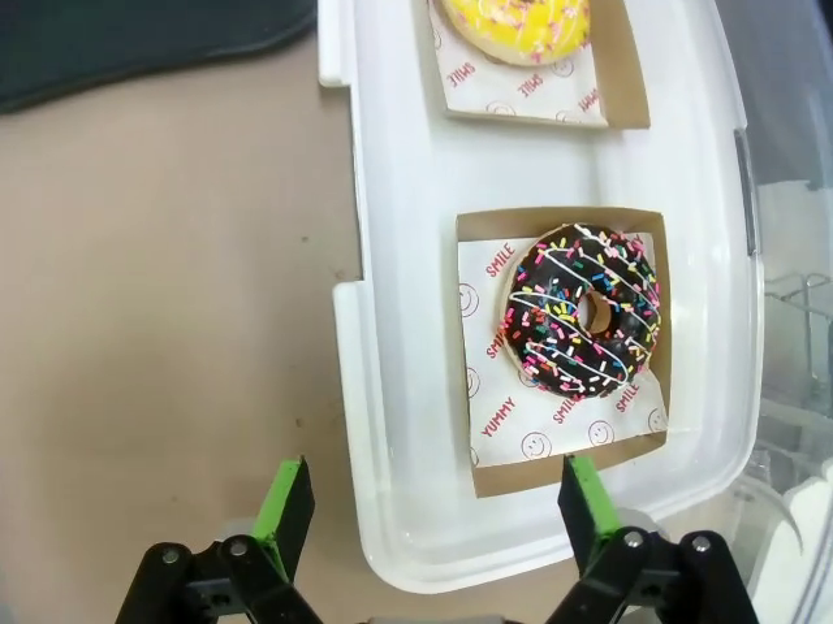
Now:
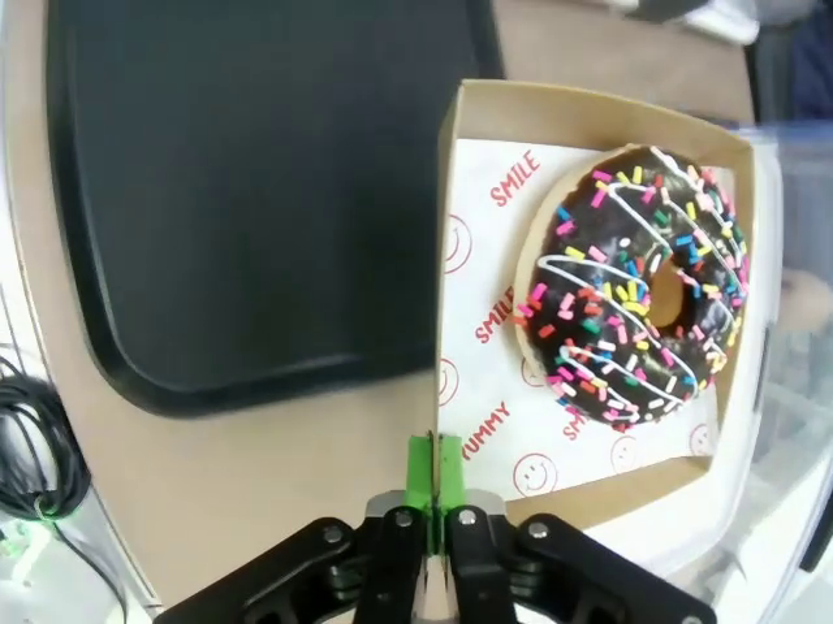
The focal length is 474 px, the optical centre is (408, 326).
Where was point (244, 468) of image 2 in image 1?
[8, 186]
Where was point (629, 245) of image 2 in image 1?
moved
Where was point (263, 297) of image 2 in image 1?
[67, 28]
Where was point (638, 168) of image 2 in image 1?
moved
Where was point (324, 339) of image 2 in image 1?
[95, 51]
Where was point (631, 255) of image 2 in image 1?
moved
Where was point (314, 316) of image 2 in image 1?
[94, 35]
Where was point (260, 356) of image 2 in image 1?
[48, 73]
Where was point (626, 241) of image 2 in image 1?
moved
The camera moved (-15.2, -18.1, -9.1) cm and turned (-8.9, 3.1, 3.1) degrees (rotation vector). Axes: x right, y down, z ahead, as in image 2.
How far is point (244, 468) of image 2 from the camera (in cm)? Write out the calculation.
Match in image 1: (8, 186)
Lens distortion: too large to triangulate
Depth ~ 26.0 cm
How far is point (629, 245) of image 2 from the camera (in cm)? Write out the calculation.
Match in image 1: it moved, so can't triangulate
Depth ~ 13.2 cm
